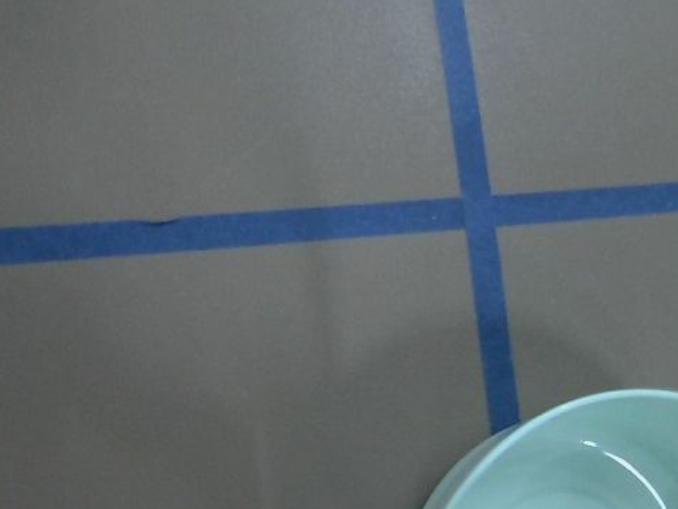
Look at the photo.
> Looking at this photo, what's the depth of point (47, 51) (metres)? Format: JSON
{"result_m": 0.191}
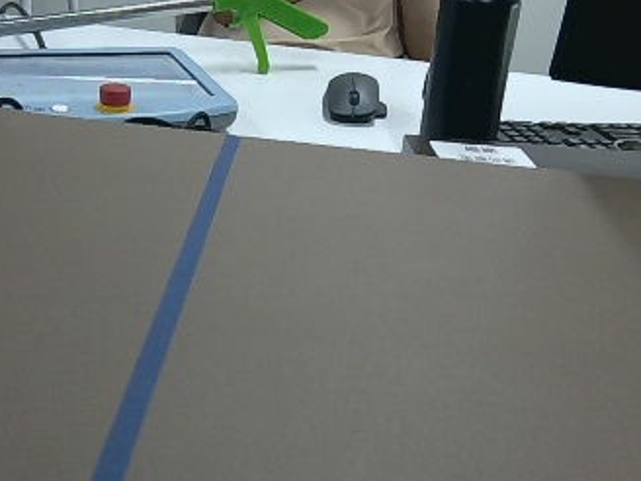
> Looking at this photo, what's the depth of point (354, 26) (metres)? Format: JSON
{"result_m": 1.484}
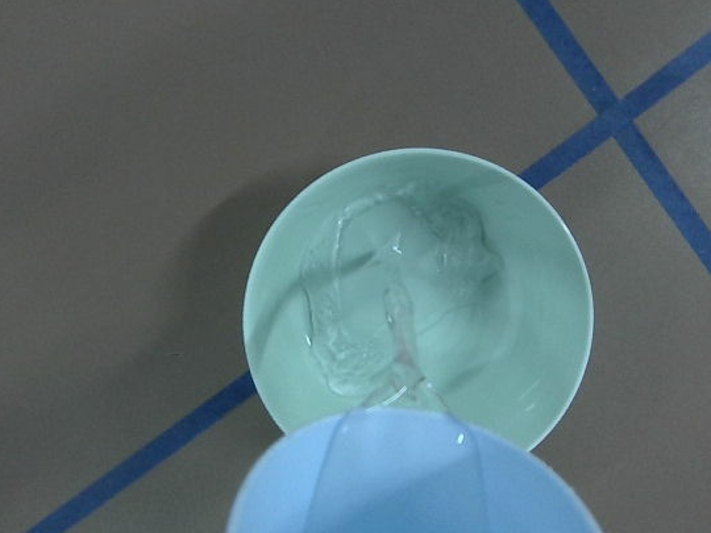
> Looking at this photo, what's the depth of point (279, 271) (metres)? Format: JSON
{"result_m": 0.227}
